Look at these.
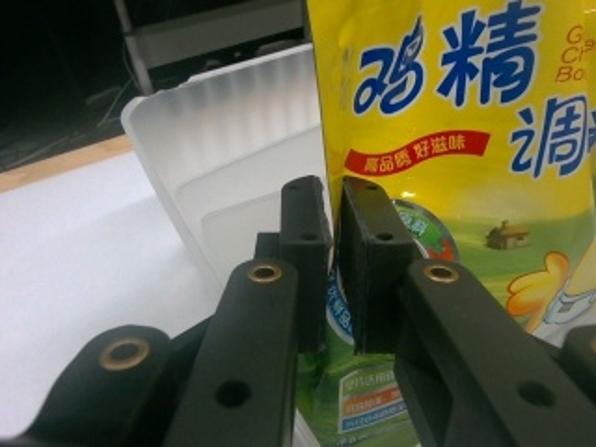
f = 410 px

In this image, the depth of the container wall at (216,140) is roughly 24 cm.
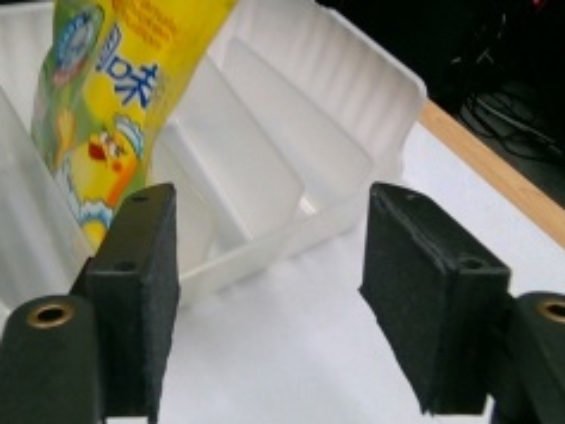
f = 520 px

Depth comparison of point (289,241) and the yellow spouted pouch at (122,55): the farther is point (289,241).
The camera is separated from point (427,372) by 8 cm.
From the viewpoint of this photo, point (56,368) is 6 cm away.
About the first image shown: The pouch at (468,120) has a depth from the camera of 11 cm.
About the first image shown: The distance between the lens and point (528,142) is 11 cm.
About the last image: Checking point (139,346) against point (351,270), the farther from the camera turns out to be point (351,270).
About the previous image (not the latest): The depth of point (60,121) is 150 cm.
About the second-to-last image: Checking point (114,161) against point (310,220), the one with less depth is point (310,220).
